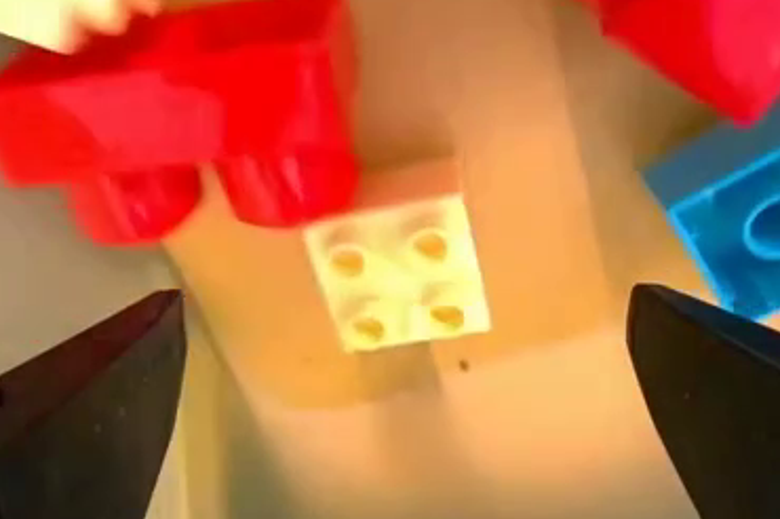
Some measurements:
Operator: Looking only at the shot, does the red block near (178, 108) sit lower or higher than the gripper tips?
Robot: Higher.
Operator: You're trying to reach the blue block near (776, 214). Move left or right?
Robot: right
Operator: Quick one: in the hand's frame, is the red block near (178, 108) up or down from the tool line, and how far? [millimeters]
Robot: 31 up
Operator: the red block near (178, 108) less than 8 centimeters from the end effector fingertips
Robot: Yes.
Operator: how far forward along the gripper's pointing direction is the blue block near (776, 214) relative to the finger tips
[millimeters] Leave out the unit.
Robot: 21
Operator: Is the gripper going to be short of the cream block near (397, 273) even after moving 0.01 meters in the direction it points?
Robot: Yes.
